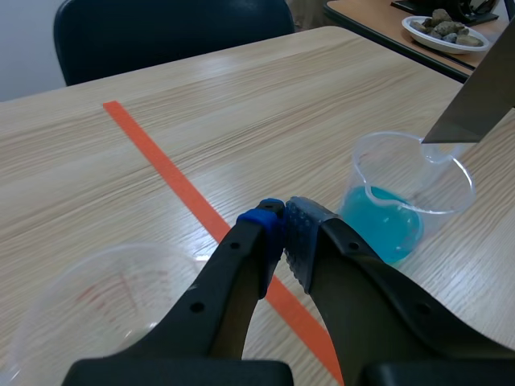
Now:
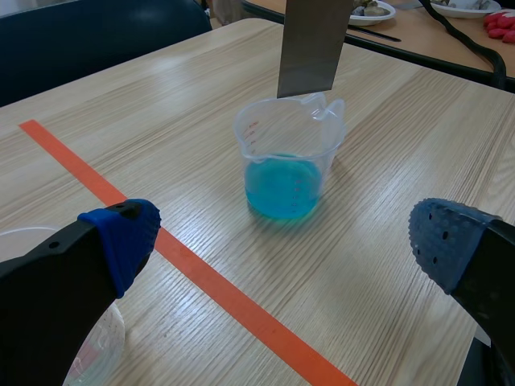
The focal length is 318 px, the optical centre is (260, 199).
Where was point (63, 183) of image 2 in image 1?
[146, 177]
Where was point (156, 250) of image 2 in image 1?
hidden
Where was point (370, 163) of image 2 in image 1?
[463, 213]
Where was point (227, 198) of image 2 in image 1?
hidden
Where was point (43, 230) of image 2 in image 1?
[164, 249]
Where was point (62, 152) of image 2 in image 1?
[144, 141]
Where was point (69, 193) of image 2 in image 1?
[151, 188]
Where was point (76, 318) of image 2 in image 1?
on the gripper
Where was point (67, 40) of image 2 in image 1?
[155, 23]
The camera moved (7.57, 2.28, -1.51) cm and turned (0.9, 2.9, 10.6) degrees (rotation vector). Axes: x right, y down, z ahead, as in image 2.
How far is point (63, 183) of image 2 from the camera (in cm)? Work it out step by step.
Same point in image 1: (146, 177)
Lens distortion: small
Without the rotation = (146, 177) rotated by (-0.9, -2.9, -10.6) degrees = (126, 205)
Parallax in x = 126 - 63 = 63 px
Pixels from centre = 126 - 260 = -134 px
Depth = (focal length × move right - pixels from centre × move ahead) / parallax = (318 × 7.57 - (-134) × (-1.51)) / 63 = (2407.26 - 202.34) / 63 = 2204.92 / 63 = 35.0 cm
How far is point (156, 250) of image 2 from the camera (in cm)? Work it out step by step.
Same point in image 1: hidden, so can't triangulate
Depth by eye ≈ 28.7 cm
